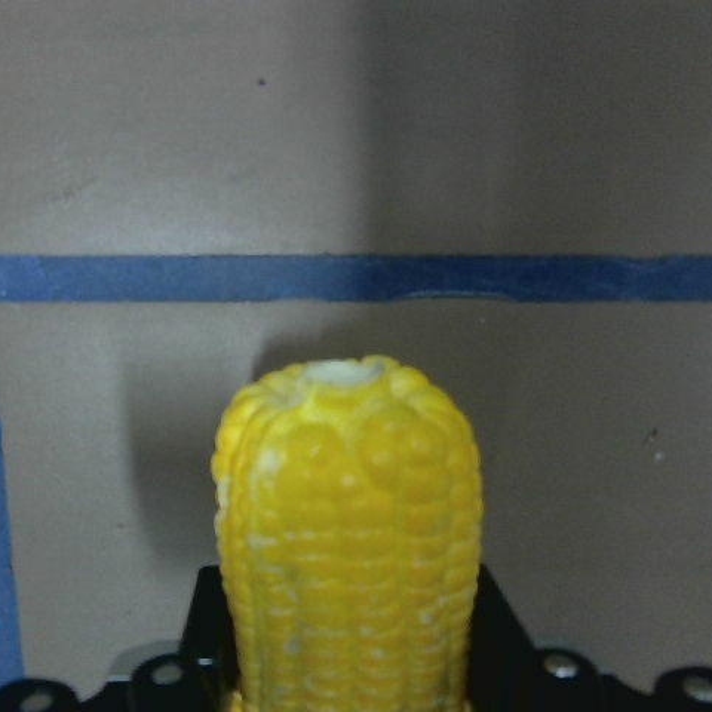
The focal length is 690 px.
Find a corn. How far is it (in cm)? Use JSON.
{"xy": [344, 466], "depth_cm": 12.0}
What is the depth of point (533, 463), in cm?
15.6
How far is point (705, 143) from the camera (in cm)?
13.9
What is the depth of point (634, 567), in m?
0.163
